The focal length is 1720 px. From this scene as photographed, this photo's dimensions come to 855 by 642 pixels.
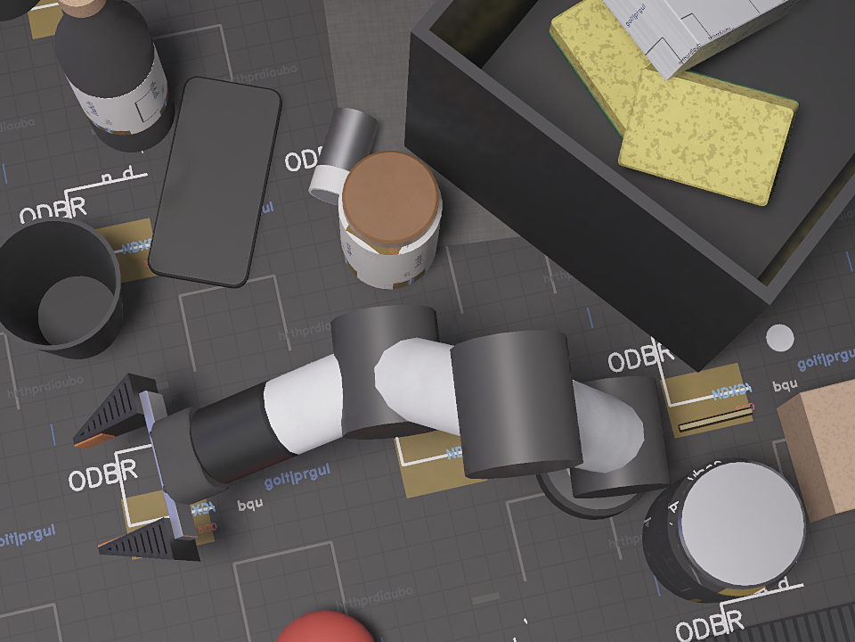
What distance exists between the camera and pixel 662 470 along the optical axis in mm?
1038

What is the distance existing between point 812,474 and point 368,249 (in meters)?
0.330

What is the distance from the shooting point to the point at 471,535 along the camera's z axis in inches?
45.77

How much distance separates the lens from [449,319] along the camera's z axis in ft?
3.912

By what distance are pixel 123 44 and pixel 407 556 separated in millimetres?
385

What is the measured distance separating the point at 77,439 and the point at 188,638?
0.176 metres

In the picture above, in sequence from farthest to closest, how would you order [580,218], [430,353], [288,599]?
[288,599]
[580,218]
[430,353]

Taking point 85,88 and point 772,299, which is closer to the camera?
point 772,299

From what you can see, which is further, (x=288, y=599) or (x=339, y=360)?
(x=288, y=599)

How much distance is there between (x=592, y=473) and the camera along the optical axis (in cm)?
103.3

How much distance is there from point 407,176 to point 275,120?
16.5 centimetres

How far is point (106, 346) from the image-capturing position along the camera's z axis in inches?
46.04

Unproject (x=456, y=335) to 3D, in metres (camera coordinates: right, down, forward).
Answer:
(0.020, 0.010, 1.190)

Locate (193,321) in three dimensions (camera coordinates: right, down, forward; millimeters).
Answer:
(-161, 0, 1187)

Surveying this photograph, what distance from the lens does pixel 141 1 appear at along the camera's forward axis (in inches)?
48.55

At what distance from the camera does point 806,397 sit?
1119 millimetres

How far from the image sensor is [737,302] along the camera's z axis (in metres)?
1.009
